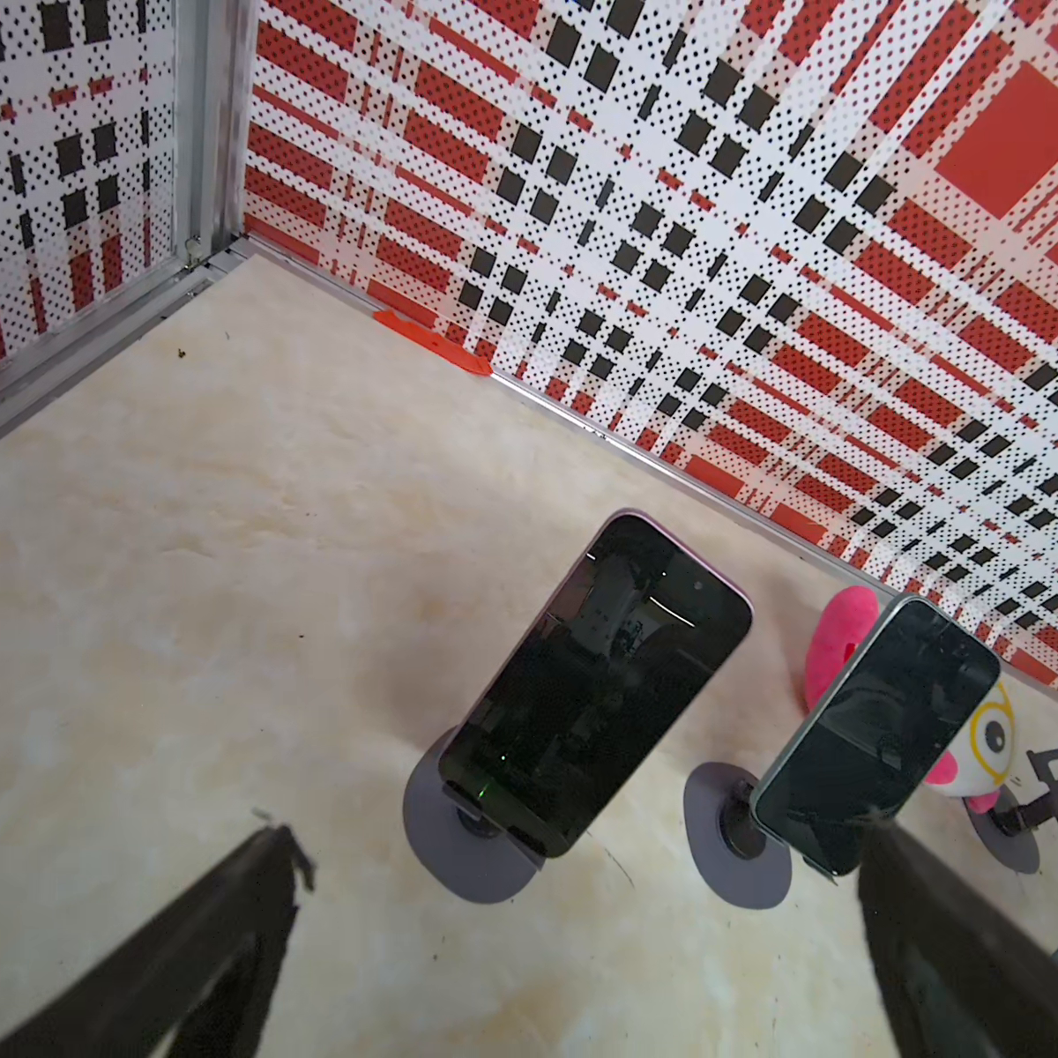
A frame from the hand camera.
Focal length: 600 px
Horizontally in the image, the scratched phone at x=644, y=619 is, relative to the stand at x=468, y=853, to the right.
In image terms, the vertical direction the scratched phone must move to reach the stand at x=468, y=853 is down.
